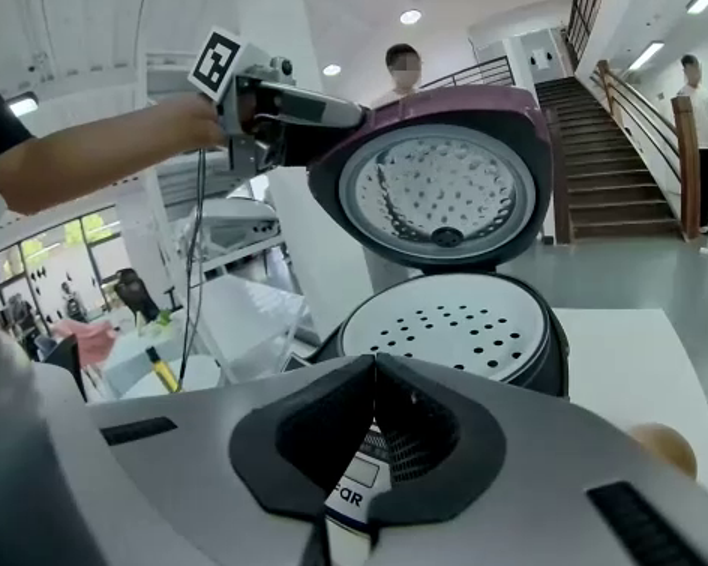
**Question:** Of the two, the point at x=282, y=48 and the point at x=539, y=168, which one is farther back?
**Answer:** The point at x=282, y=48

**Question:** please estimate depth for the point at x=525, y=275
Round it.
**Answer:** 152 cm

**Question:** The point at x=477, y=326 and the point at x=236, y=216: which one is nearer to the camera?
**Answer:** The point at x=477, y=326

